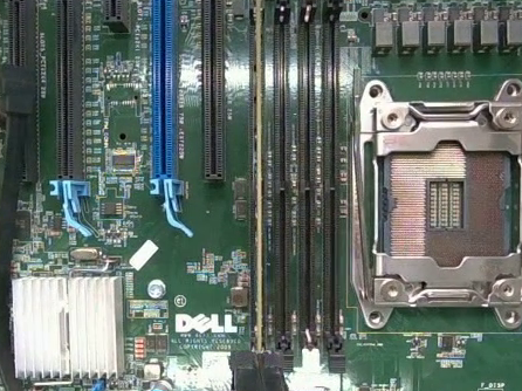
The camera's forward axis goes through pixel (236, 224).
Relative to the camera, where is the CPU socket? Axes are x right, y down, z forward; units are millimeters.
[86, -21, 189]
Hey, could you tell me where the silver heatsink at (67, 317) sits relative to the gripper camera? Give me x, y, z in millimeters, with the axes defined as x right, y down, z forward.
[-71, 39, 192]
